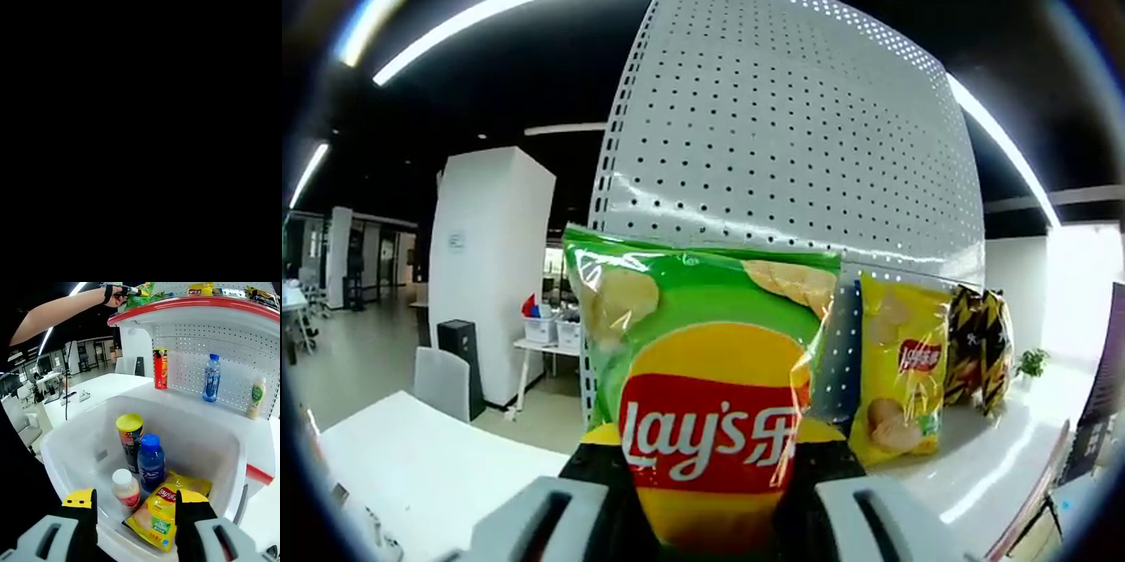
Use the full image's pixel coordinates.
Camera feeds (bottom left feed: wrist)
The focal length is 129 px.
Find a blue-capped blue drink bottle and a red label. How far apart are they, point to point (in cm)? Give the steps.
Blue-capped blue drink bottle: at (150, 462), depth ≈ 28.0 cm
Red label: at (130, 500), depth ≈ 24.9 cm
Offset in the image plane ≈ 9.2 cm
Depth offset = 28.0 - 24.9 = 3.1 cm
Distance = √(offset in the image plane² + depth offset²) = √(9.2² + 3.1²) = 9.7 cm
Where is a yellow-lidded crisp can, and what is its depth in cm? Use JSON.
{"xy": [130, 438], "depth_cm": 32.5}
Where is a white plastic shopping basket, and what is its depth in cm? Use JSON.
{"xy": [68, 465], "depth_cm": 32.9}
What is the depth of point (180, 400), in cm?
51.4
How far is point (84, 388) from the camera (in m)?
1.396
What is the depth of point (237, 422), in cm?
35.6
